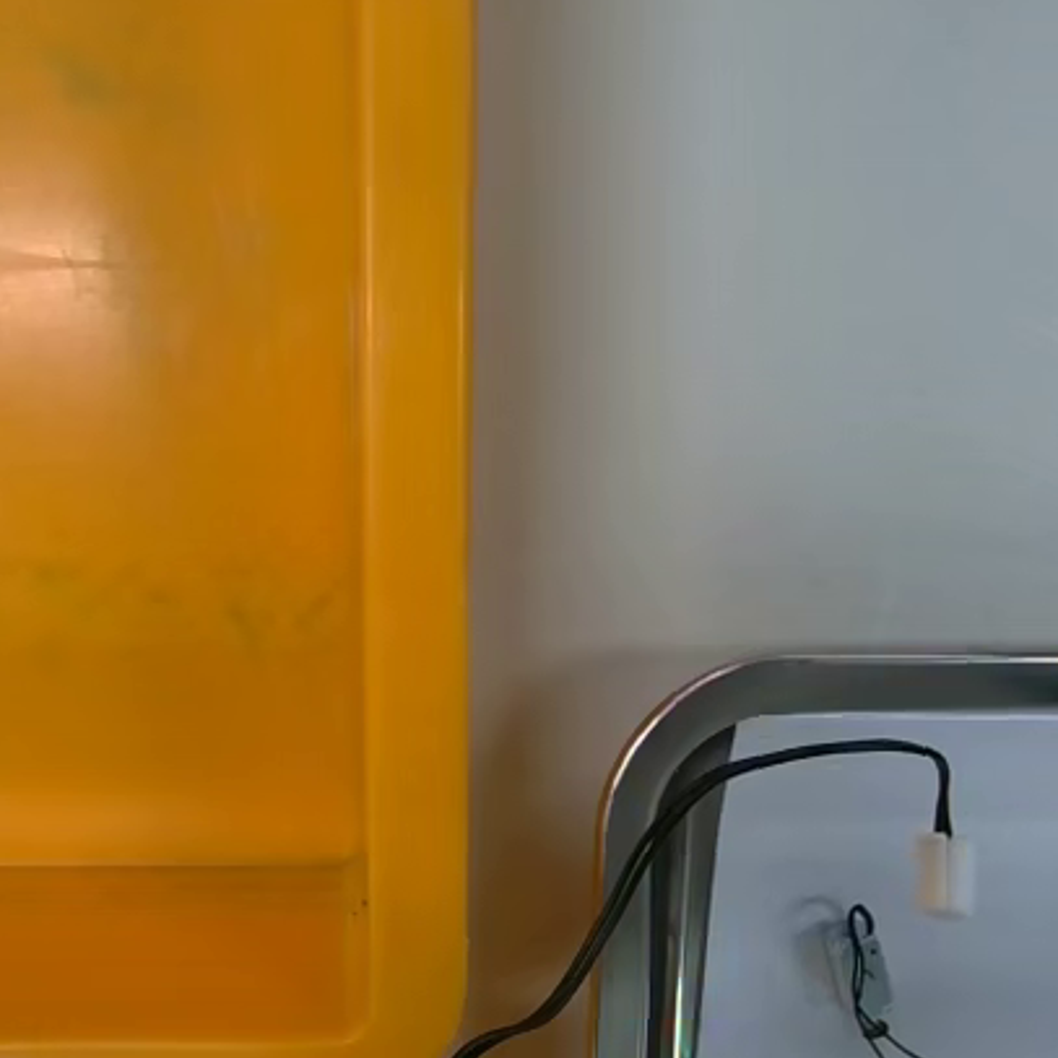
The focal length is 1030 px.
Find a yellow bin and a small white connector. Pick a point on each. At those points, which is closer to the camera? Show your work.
Yellow bin: at (157, 266), depth ≈ 21.0 cm
Small white connector: at (947, 874), depth ≈ 24.4 cm
Comparison: 21.0 < 24.4
Closer: yellow bin
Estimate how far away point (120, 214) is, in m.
0.208
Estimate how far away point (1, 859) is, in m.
0.236
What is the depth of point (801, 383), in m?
0.222
